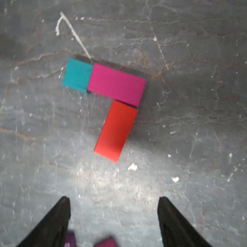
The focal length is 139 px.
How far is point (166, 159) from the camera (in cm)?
16.5
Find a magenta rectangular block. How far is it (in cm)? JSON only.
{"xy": [116, 84], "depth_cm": 15.2}
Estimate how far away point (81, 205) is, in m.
0.180
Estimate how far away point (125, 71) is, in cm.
16.5
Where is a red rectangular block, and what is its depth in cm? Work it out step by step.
Location: (116, 130)
Opposite edges: (105, 157), (126, 104)
Apparent span = sqrt((126 - 105)^2 + (157 - 104)^2) = 57 px
Actual span: about 6.0 cm
Depth = focal length * actual span / apparent span = 139 * 6.0 / 57 = 14.6 cm
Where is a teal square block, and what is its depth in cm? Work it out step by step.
Location: (77, 75)
Opposite edges: (65, 72), (90, 78)
Apparent span = sqrt((90 - 65)^2 + (78 - 72)^2) = 26 px
Actual span: about 2.9 cm
Depth = focal length * actual span / apparent span = 139 * 2.9 / 26 = 15.5 cm
